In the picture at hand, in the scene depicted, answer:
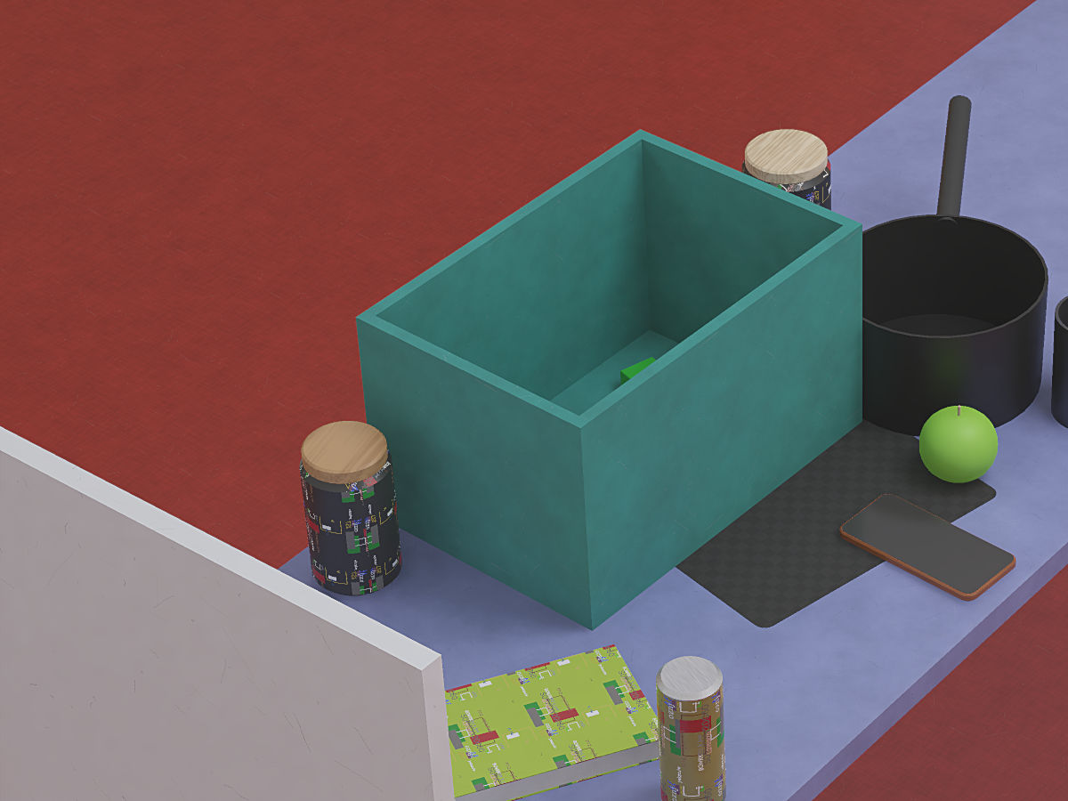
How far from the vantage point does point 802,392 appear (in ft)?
10.509

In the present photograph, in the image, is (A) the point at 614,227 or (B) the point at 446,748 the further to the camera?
(A) the point at 614,227

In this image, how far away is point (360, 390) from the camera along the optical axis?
486.5 centimetres

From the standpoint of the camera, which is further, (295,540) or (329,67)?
(329,67)

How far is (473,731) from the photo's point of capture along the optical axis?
9.706 feet

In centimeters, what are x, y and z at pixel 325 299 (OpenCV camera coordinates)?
(-29.5, -14.3, 504.4)

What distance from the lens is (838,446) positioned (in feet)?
10.749

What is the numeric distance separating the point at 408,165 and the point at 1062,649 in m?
1.422

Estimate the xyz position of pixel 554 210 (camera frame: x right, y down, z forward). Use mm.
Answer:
(19, -173, 3244)

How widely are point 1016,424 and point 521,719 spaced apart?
608 mm

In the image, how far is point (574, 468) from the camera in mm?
2988

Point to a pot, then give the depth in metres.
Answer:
(949, 297), 3.415 metres

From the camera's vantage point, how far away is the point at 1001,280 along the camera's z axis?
3374 mm

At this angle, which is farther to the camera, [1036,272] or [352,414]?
[352,414]

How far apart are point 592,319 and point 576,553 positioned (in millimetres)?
372

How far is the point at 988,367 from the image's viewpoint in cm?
323.6

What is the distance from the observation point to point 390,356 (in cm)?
309.3

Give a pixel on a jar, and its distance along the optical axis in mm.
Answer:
(350, 508), 3076 mm

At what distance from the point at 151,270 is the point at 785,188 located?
6.000ft
